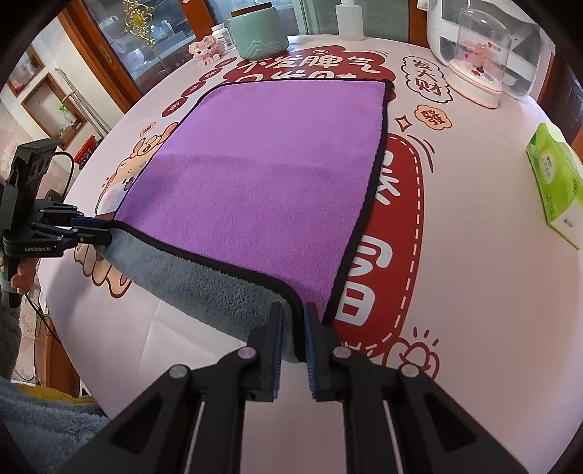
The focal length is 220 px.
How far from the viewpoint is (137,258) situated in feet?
0.59

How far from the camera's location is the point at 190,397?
56 millimetres

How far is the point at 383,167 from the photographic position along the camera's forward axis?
178 mm

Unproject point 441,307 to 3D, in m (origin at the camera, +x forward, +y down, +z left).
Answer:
(0.128, 0.040, -0.105)

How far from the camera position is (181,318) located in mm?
161

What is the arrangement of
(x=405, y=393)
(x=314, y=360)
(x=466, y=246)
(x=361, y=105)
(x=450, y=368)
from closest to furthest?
(x=405, y=393), (x=314, y=360), (x=450, y=368), (x=466, y=246), (x=361, y=105)

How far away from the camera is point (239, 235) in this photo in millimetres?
174

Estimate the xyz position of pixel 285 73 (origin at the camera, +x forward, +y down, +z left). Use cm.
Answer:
(28.9, -30.0, 1.1)

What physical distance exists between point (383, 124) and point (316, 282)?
180 millimetres

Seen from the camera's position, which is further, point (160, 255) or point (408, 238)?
point (160, 255)

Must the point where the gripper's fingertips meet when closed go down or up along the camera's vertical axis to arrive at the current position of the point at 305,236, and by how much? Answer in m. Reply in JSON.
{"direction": "up", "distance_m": 0.047}

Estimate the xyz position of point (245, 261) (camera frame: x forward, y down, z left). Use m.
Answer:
(0.164, 0.008, 0.035)

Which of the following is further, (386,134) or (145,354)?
(386,134)

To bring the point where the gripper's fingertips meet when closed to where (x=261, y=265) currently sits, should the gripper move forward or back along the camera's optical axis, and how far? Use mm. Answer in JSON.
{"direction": "forward", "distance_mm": 31}

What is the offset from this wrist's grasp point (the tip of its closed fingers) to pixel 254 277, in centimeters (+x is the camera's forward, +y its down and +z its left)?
(1.2, -1.9, 2.5)

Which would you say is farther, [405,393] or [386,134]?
[386,134]

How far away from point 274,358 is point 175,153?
10.90 inches

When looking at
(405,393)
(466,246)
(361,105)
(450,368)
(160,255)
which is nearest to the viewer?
(405,393)

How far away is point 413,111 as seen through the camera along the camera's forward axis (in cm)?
20.4

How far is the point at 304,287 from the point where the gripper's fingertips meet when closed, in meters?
0.02

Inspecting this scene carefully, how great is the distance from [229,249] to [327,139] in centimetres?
14.1

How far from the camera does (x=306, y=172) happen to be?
186mm

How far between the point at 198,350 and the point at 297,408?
0.09 metres

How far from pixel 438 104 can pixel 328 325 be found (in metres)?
0.31

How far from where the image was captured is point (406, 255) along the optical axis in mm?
147

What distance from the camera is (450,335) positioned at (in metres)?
0.12

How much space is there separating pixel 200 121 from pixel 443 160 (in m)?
0.31
